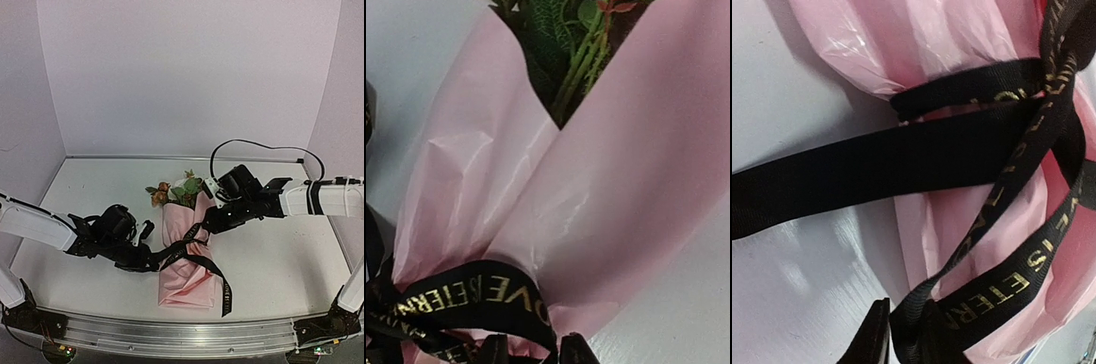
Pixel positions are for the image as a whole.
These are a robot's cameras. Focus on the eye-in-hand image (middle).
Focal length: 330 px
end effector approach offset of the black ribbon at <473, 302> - 1.0 in
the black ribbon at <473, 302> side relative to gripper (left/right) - left
